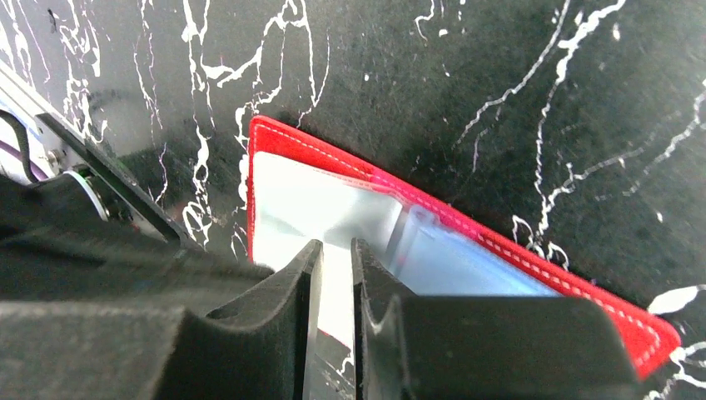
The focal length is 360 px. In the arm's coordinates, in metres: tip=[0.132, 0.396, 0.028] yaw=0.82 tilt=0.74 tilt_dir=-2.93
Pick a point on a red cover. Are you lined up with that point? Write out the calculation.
Red cover: at (650, 337)
Going straight down, the gripper lands at: (343, 239)
Offset right in the picture ~ 0.087 m
Offset up in the picture ~ 0.059 m (measured parallel to the ground, though from here the point appears below the landing spot)
Picture right, in the arm's axes = (cos(yaw), sin(yaw)) = (cos(0.82), sin(0.82)) = (0.682, 0.731)
Picture up, in the arm's axes = (-sin(yaw), cos(yaw)) = (-0.731, 0.682)
Move = offset right * picture right + offset up * picture up = 0.087 * (0.682, 0.731) + 0.059 * (-0.731, 0.682) = (0.016, 0.104) m
New position = tip + move = (0.132, 0.396) + (0.016, 0.104) = (0.148, 0.500) m
Length of the move = sqrt(0.016**2 + 0.104**2) = 0.105 m
Lined up (within 0.02 m)? 0.105 >= 0.02, so no
